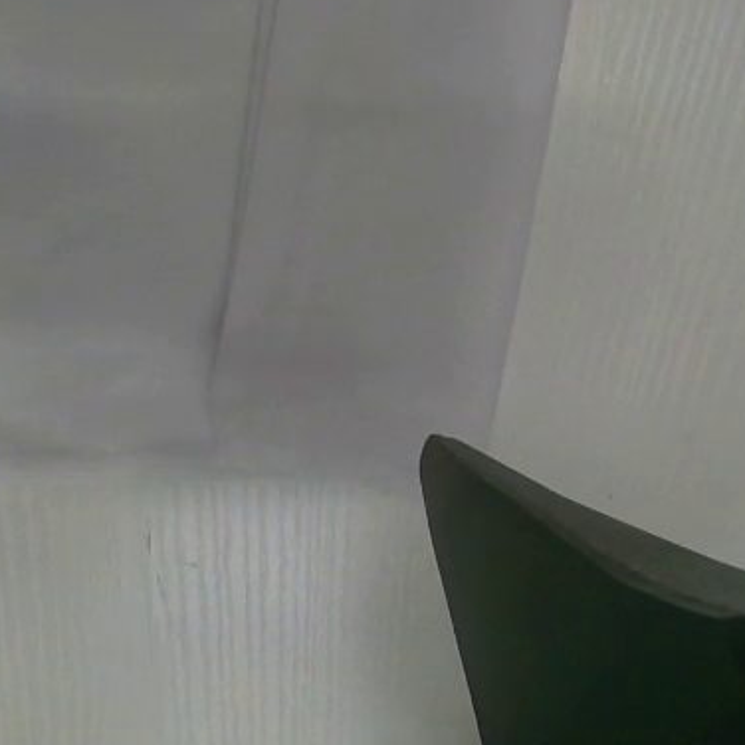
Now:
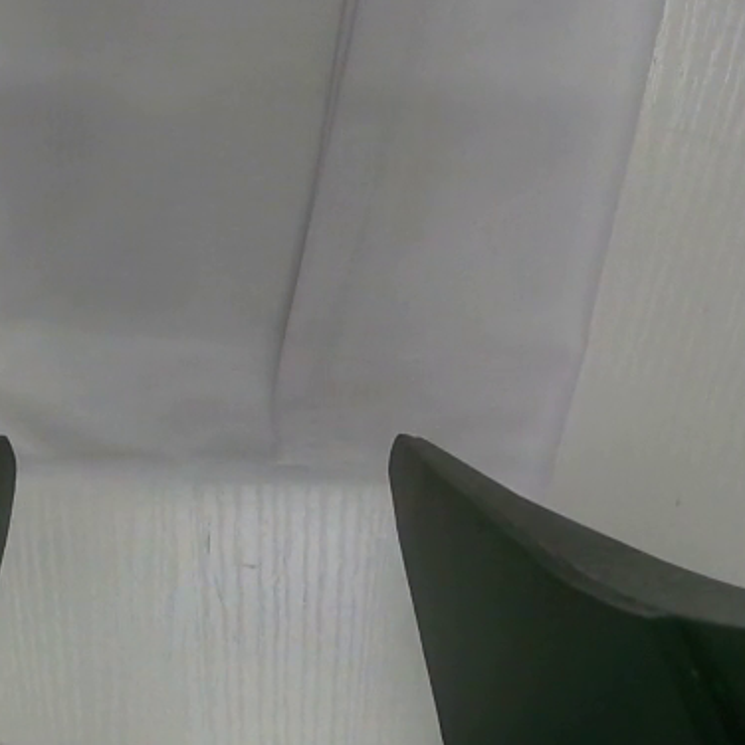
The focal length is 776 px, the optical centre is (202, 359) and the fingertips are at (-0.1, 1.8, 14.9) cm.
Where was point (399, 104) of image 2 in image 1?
[321, 109]
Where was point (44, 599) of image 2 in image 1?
out of view
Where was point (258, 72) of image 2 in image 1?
[184, 82]
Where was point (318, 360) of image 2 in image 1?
[252, 362]
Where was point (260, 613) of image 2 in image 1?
[203, 612]
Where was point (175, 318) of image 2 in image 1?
[108, 321]
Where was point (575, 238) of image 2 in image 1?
[497, 237]
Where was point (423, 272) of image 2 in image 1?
[352, 275]
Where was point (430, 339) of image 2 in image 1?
[362, 341]
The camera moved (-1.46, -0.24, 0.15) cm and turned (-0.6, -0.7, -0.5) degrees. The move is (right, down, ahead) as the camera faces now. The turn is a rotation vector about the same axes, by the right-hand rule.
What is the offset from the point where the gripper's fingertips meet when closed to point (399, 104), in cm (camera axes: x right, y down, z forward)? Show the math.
Match in image 1: (321, 109)
Lens distortion: small
Without the rotation = (321, 109) rotated by (0.6, 0.7, 0.5) degrees = (333, 101)
Parallax in x = 333 - 399 = -66 px
Pixels from centre = 333 - 202 = 131 px
Depth = (focal length × move right - pixels from centre × move ahead) / parallax = (776 × (-1.46) - 131 × 0.15) / (-66) = (-1132.96 - 19.65) / (-66) = -1152.61 / (-66) = 17.5 cm
Right of the camera = (x - centre x) × depth / focal length = (399 - 202) × 17.5 / 776 = 4.4 cm
Down from the camera = (y - centre y) × depth / focal length = (104 - 359) × 17.5 / 776 = -5.8 cm
Offset = (right, down, depth) - fingertips = (4.4, -5.8, 17.5) - (-0.1, 1.8, 14.9) = (4.5, -7.6, 2.6) cm
If I closed now, would that point be between the fingertips? no
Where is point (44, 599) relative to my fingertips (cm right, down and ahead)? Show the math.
Match in image 1: out of view, so can't triangulate
Estimated depth ≈ 23.1 cm
Right of the camera = (x - centre x) × depth / focal length = (44 - 202) × 23.1 / 776 = -4.7 cm
Down from the camera = (y - centre y) × depth / focal length = (599 - 359) × 23.1 / 776 = 7.1 cm
Offset = (right, down, depth) - fingertips = (-4.7, 7.1, 23.1) - (-0.1, 1.8, 14.9) = (-4.6, 5.3, 8.2) cm
If I closed now, would that point be between the fingertips? no
